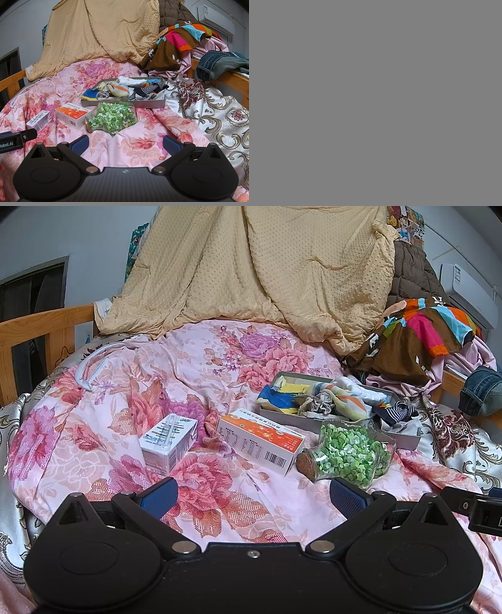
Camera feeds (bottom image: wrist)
How far is the grey tray located at column 405, row 440 from where the picture was taken in m? Tell me briefly.
=> I'd say 0.398 meters.
how much further back is the surface at column 92, row 309 compared to the orange-white box located at column 260, row 440
(Unit: m) Tell me briefly.
=> Close to 0.235 meters.
Tell me how far into the scene the beige quilt located at column 251, row 268 sits, measured from the camera. (Unit: m) Tell me briefly.
=> Approximately 0.886 meters.
Where along the depth axis is the small white carton located at column 169, row 443, counting from the camera in m? Tell me briefly.
=> Its depth is about 0.289 meters.
